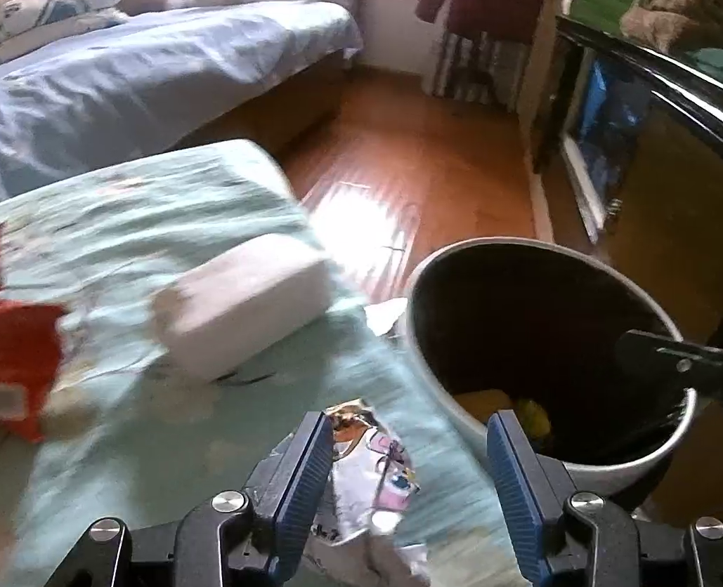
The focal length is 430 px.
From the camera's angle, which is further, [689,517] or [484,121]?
[484,121]

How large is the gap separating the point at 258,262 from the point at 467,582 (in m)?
0.160

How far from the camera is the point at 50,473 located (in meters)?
0.140

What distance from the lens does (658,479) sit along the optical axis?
8.02 inches

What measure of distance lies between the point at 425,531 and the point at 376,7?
2.719m

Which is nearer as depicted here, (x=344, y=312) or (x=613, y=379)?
(x=344, y=312)

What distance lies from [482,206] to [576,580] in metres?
1.377

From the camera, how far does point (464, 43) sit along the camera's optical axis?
204.7 cm

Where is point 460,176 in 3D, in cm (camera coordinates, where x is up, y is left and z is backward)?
(42.4, -35.0, -150.0)

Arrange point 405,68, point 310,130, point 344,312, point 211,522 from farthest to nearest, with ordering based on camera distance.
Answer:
1. point 405,68
2. point 310,130
3. point 344,312
4. point 211,522

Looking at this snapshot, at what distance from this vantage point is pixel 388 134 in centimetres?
174.8

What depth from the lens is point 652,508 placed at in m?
0.364

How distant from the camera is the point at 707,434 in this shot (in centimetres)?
30.8

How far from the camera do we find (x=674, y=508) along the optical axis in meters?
0.344

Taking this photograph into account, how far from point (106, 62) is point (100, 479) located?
0.727 m

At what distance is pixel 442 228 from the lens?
4.020 feet

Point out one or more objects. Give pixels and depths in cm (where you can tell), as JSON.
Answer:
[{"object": "blue cover", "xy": [76, 82], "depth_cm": 52.0}, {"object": "teal sheet", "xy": [146, 243], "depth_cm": 25.7}, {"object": "black-framed cabinet", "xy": [673, 145], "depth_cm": 40.8}, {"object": "white rectangular pack", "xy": [248, 307], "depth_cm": 17.6}, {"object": "white bin", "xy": [575, 465]}, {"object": "crumpled cartoon-print wrapper", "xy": [371, 482], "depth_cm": 11.4}]

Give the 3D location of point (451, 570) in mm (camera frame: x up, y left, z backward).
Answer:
(-98, -30, -129)
